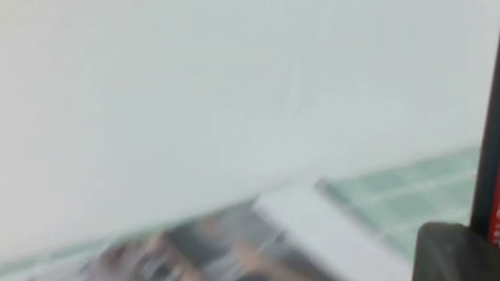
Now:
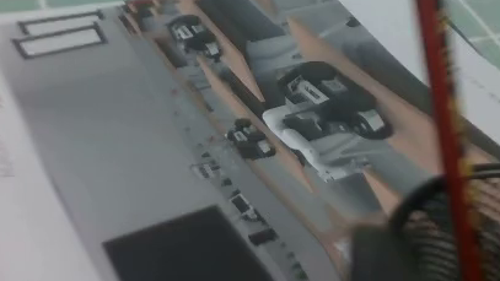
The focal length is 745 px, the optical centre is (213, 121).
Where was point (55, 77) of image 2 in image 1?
out of view
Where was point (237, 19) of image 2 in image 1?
[192, 247]
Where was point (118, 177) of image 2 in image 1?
out of view
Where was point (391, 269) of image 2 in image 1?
on the gripper
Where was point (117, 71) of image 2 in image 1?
out of view
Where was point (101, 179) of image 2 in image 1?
out of view
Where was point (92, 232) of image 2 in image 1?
out of view
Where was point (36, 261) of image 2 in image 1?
out of view
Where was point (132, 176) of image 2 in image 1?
out of view
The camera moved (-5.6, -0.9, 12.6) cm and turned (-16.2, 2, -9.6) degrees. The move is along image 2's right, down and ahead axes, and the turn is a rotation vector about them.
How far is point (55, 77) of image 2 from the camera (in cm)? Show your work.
In image 1: out of view, so can't triangulate
Depth by eye ≈ 41.3 cm
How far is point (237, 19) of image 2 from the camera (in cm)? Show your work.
In image 1: (192, 247)
Lens distortion: small
With the camera's turn undone = (192, 247) rotated by (16.2, -2, 9.6) degrees = (163, 28)
Disparity in x = 163 - 237 = -74 px
Pixels from centre = 163 - 213 = -50 px
Depth = (focal length × move right - pixels from centre × move ahead) / disparity = (745 × (-5.6) - (-50) × 12.6) / (-74) = (-4172 - (-630)) / (-74) = -3542 / (-74) = 47.9 cm
